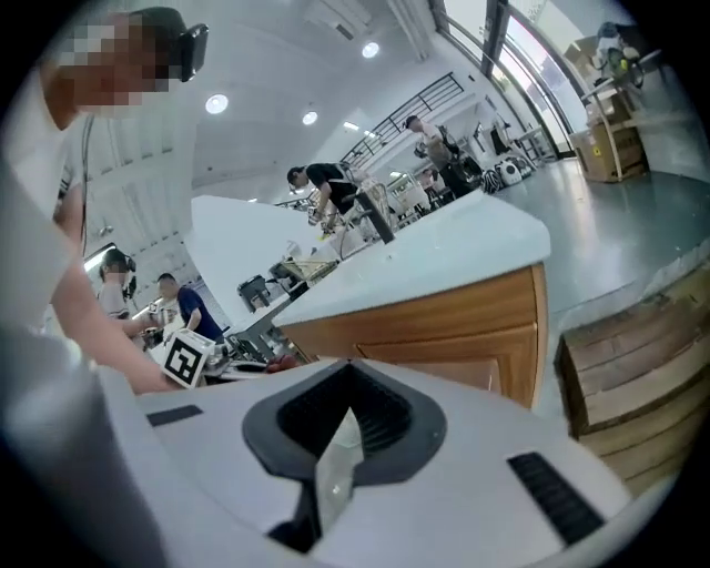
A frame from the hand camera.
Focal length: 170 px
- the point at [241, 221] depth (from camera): 3.8 meters
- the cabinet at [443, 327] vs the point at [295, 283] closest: The cabinet at [443, 327]
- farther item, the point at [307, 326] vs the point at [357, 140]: The point at [357, 140]
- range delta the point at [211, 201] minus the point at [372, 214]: 2.9 meters
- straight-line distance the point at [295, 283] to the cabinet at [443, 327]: 3.0 meters
